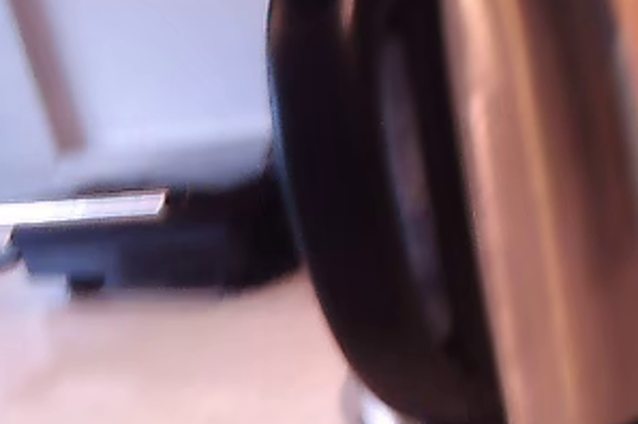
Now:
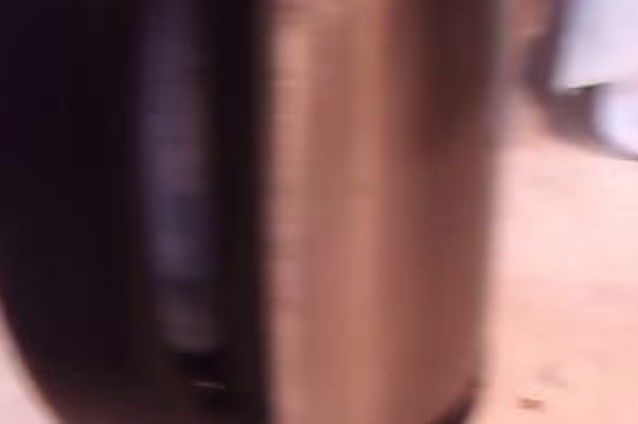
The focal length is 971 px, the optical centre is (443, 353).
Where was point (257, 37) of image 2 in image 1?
[457, 102]
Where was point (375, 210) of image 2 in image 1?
[554, 224]
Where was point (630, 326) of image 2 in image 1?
out of view
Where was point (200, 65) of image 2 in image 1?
[423, 123]
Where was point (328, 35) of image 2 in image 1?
[502, 96]
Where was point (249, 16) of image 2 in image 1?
[450, 88]
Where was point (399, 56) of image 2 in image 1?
[553, 109]
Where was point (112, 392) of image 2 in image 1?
[386, 328]
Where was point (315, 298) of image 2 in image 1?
[520, 295]
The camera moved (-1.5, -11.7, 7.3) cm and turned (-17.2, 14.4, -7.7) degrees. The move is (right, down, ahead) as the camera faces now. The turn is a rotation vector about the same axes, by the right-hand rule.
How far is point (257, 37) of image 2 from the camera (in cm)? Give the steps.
Match in image 1: (457, 102)
Lens distortion: small
Corrected for the turn = (457, 102) rotated by (17.2, -14.4, 7.7) degrees = (254, -272)
Disparity in y = -272 - 37 = -309 px
Pixels from centre = -272 - 353 = -625 px
Depth = (focal length × move down - pixels from centre × move ahead) / disparity = (971 × (-11.7) - (-625) × 7.3) / (-309) = (-11360.7 - (-4562.5)) / (-309) = -6798.2 / (-309) = 22.0 cm
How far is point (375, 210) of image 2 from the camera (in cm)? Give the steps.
Match in image 1: (554, 224)
Lens distortion: small
Corrected for the turn = (554, 224) rotated by (17.2, -14.4, 7.7) degrees = (345, -95)
Disparity in y = -95 - 210 = -305 px
Pixels from centre = -95 - 353 = -448 px
Depth = (focal length × move down - pixels from centre × move ahead) / disparity = (971 × (-11.7) - (-448) × 7.3) / (-305) = (-11360.7 - (-3270.4)) / (-305) = -8090.3 / (-305) = 26.5 cm
